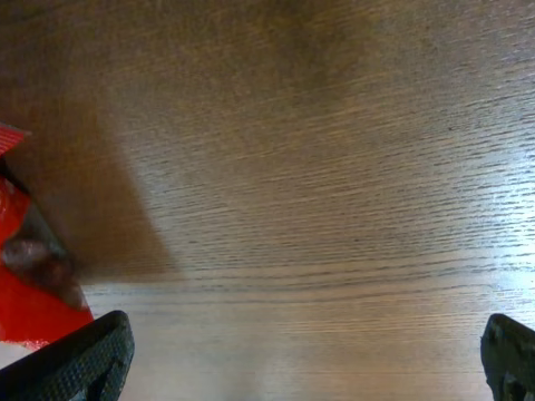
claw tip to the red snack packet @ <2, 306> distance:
174 millimeters
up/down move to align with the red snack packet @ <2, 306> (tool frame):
52 millimeters down
